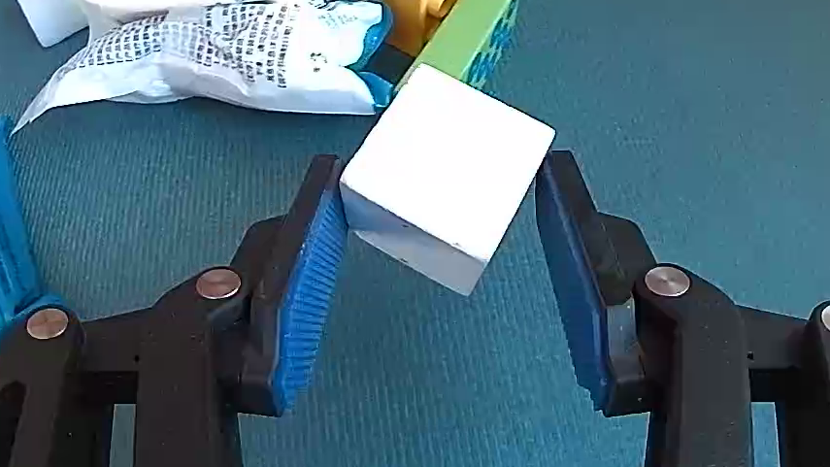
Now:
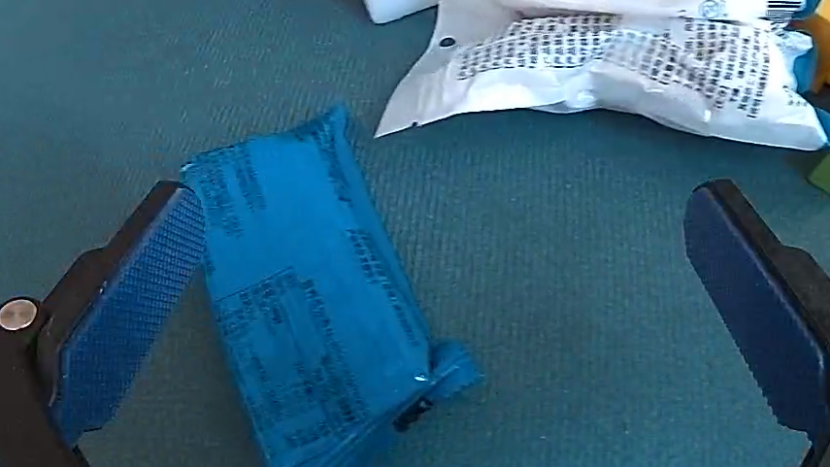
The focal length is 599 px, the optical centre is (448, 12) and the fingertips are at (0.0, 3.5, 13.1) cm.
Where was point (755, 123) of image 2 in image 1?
[287, 92]
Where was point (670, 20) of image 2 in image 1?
[210, 9]
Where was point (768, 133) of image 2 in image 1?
[303, 100]
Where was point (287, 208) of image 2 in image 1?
out of view
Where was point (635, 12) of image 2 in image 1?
[182, 6]
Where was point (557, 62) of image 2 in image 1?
[127, 57]
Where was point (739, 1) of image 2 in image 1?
out of view
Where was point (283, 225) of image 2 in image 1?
out of view
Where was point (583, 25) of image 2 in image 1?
[151, 23]
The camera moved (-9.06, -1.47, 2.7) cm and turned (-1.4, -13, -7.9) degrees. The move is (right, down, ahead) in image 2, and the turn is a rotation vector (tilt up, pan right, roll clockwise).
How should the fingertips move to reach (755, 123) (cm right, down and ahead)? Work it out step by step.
In image 1: (287, 92)
Lens distortion: too large to triangulate
Depth ≈ 14.2 cm
Right of the camera ≈ 8.2 cm
Down from the camera ≈ 3.0 cm
From the fingertips = (right, down, depth) - fingertips = (8.2, 3.0, 14.2) - (0.0, 3.5, 13.1) = (8.2, -0.5, 1.1) cm
Between the fingers? no
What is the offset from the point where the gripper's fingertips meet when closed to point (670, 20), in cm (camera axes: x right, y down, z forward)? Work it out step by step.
In image 1: (210, 9)
Lens distortion: too large to triangulate
Depth ≈ 15.4 cm
Right of the camera ≈ 6.0 cm
Down from the camera ≈ 0.2 cm
From the fingertips = (right, down, depth) - fingertips = (6.0, 0.2, 15.4) - (0.0, 3.5, 13.1) = (6.0, -3.3, 2.3) cm
Between the fingers? no
